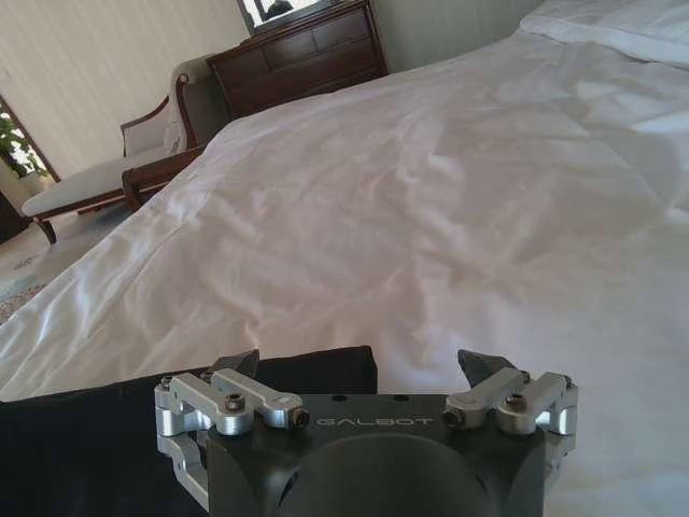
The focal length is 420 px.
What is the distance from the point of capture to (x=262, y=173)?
86.9cm

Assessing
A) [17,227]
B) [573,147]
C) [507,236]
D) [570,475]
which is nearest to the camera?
[570,475]

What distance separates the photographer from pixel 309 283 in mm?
472

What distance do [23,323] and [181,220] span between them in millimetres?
296

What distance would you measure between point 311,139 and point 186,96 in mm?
2235

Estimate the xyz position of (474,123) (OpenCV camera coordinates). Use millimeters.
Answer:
(220, -227, 686)

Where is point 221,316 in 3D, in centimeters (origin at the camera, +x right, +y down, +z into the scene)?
(-13.1, 6.0, 46.8)

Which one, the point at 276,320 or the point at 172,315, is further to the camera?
the point at 172,315

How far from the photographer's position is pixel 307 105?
52.79 inches

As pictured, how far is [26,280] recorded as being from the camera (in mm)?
2912

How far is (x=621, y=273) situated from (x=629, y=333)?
2.36 inches

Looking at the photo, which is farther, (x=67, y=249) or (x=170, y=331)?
(x=67, y=249)

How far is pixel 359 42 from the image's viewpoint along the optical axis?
270.2cm

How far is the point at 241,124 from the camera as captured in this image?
57.55 inches

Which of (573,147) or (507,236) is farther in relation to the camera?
(573,147)

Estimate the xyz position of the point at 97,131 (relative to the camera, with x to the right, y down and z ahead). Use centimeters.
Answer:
(-216.5, -116.7, 373.6)

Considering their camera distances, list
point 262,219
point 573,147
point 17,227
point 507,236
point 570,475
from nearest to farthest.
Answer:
point 570,475, point 507,236, point 573,147, point 262,219, point 17,227

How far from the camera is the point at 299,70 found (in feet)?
9.29

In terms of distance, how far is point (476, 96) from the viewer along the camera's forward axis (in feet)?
2.60

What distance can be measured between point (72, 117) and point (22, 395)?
4.08 m

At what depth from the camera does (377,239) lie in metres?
0.51

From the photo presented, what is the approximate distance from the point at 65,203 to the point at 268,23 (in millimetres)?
2134

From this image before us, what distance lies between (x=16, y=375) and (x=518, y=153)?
2.243ft
